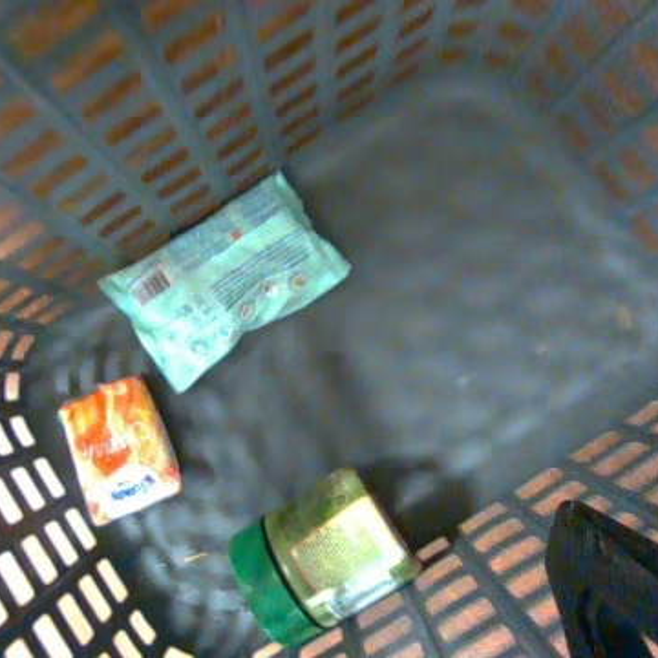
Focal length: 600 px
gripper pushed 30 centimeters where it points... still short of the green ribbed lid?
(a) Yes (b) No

b

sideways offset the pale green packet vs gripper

left: 0.4 centimeters

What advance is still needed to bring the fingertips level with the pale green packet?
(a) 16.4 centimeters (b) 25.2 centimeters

b

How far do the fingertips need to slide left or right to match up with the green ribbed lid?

right: 0.7 centimeters

